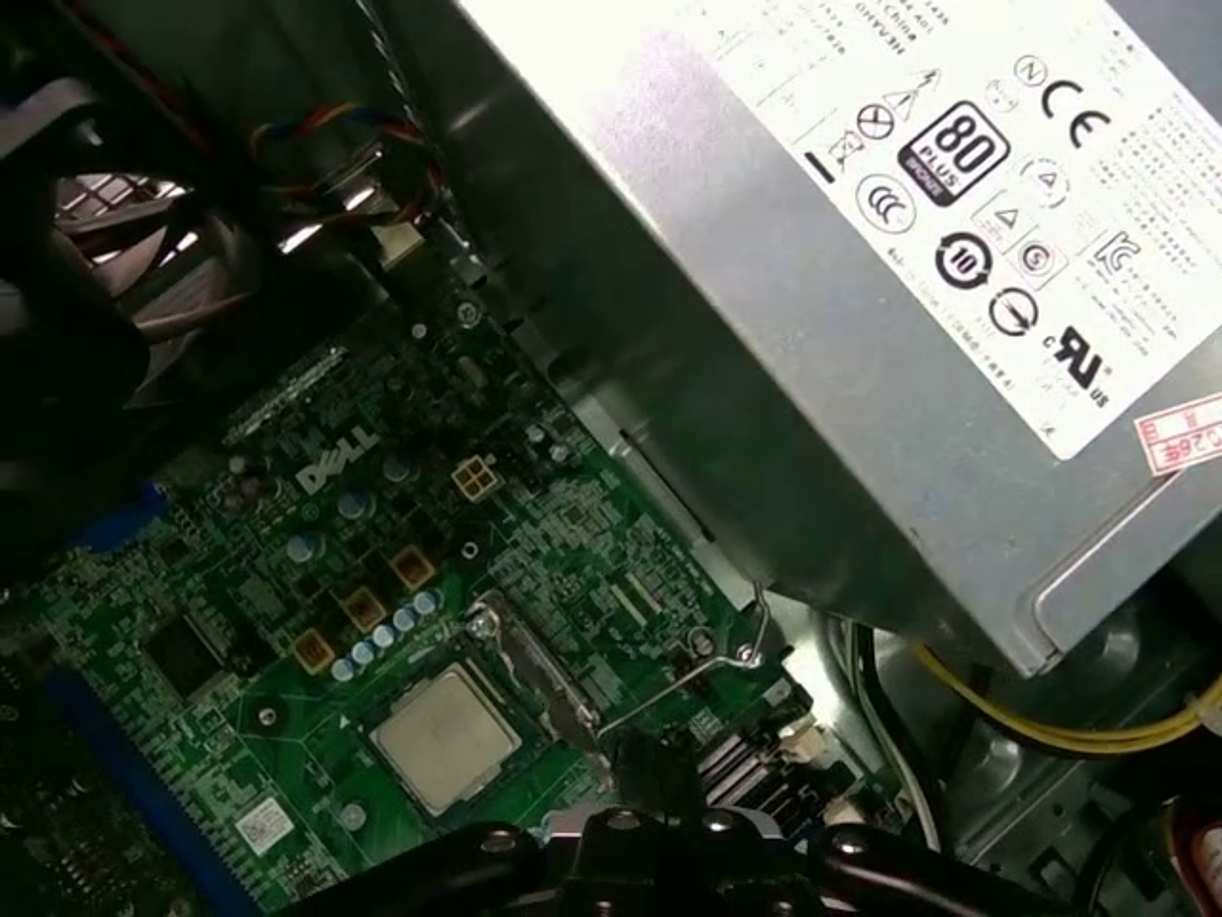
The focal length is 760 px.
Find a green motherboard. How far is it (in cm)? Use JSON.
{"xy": [401, 593], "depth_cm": 22.2}
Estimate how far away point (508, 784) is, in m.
0.217
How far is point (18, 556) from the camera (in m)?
0.161
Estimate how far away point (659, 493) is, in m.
0.231
